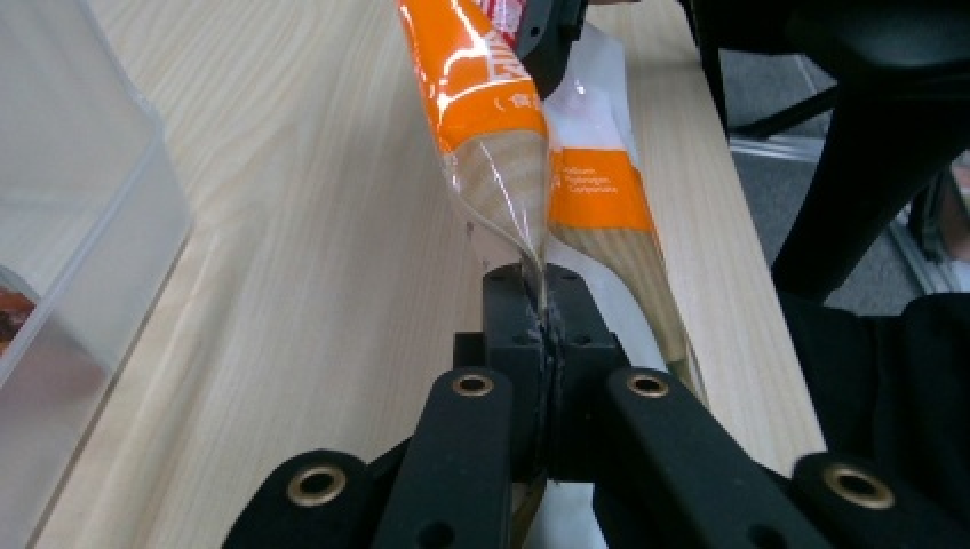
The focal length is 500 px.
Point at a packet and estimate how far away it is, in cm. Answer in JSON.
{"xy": [483, 106], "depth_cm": 11.5}
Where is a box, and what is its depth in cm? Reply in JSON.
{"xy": [108, 234], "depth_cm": 15.0}
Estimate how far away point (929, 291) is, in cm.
104.5
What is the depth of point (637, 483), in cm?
6.2
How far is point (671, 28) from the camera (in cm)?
35.6
